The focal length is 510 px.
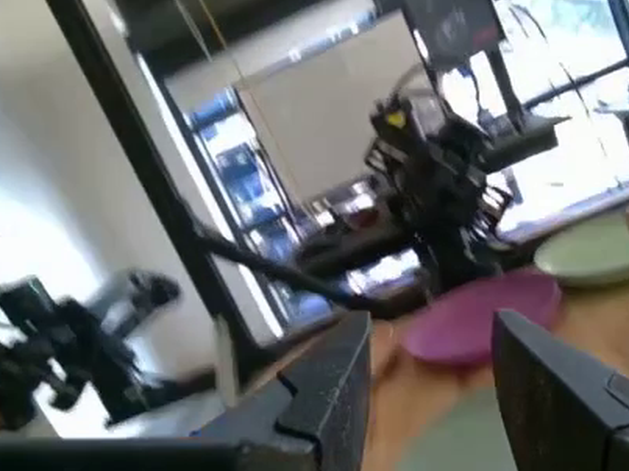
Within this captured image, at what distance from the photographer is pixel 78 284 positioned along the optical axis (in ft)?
10.915

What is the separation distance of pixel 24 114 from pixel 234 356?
313.8cm

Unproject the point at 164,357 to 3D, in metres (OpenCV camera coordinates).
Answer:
(-0.999, 0.834, 3.591)

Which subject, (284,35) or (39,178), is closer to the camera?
(39,178)

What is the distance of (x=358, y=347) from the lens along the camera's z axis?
0.084 m

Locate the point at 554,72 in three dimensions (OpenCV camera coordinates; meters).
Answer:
(1.584, -1.081, 3.158)

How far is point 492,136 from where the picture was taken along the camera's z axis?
109.5 cm

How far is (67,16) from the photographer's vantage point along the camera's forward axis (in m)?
0.750

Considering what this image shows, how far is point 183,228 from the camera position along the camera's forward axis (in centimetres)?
79.5

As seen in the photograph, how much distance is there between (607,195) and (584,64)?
2839 millimetres

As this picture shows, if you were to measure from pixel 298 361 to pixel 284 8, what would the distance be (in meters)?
3.883

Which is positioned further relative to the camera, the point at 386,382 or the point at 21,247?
the point at 21,247

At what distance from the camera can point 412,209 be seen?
2.392ft

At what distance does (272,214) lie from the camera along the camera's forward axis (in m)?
3.890

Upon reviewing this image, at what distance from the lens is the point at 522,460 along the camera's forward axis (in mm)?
84

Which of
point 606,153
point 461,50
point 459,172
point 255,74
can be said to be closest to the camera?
point 459,172

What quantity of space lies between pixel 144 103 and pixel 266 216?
1151mm

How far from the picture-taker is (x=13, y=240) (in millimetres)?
3058

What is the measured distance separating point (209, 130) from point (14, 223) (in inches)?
55.13

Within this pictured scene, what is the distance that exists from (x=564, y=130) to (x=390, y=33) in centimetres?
235.8

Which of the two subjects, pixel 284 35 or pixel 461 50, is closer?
pixel 461 50

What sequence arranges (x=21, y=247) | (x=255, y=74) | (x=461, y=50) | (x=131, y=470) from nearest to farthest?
(x=131, y=470) < (x=461, y=50) < (x=21, y=247) < (x=255, y=74)

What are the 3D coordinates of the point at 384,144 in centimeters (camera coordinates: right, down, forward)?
(8.4, -10.8, 59.3)
